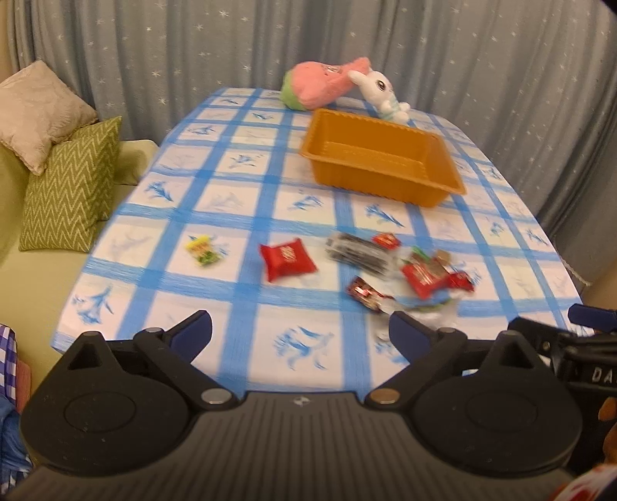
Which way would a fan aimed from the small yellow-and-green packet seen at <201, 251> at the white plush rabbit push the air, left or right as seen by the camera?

Right.

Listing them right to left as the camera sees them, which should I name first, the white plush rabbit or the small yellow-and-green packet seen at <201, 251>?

The white plush rabbit.

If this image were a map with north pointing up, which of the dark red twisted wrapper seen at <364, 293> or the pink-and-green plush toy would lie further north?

The pink-and-green plush toy.

